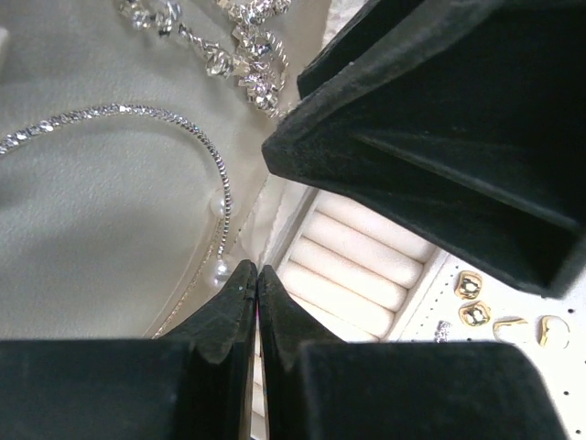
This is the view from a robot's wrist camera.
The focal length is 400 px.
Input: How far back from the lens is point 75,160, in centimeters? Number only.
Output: 7.9
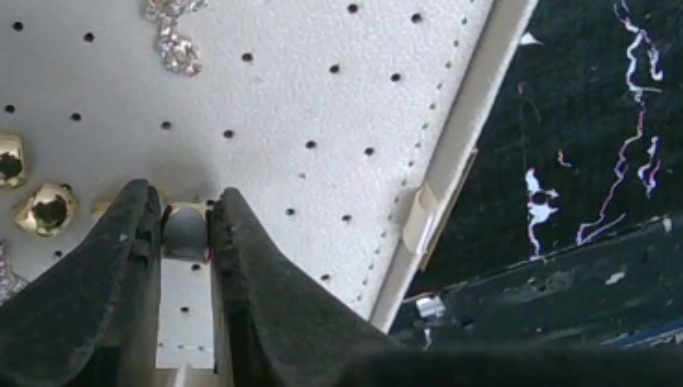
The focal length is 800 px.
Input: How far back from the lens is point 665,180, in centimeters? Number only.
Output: 31.0
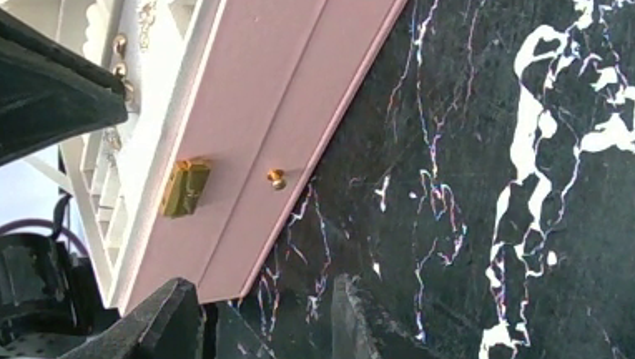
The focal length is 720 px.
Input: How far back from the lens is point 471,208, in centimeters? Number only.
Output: 26.6
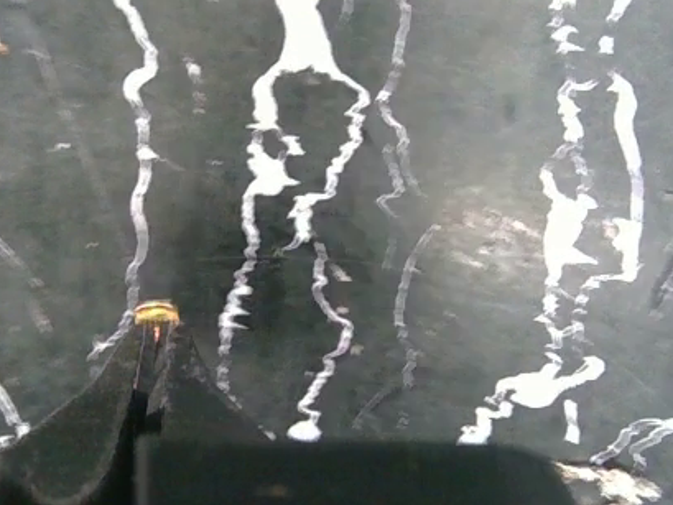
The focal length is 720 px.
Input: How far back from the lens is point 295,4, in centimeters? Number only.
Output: 15.0
